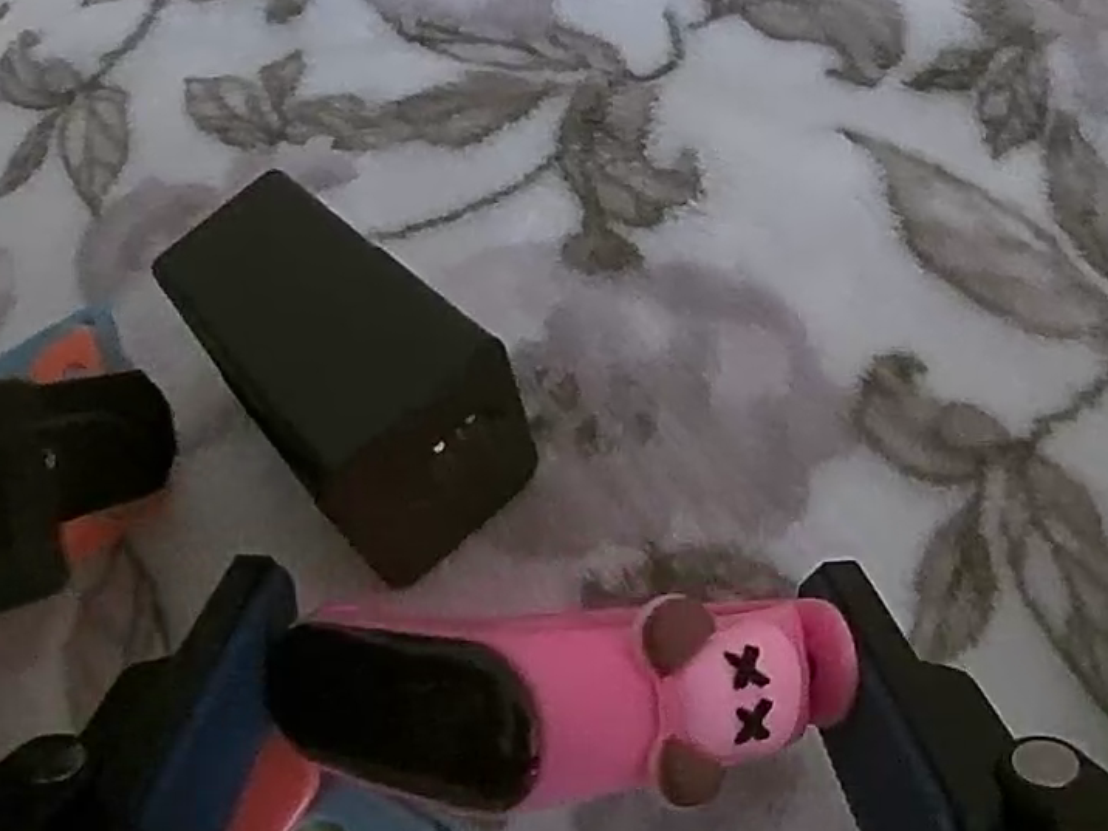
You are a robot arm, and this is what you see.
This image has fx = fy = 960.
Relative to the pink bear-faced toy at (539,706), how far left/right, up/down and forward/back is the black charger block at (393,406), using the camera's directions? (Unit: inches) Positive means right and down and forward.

[-0.7, -0.9, 1.4]

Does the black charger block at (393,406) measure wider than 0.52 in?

yes

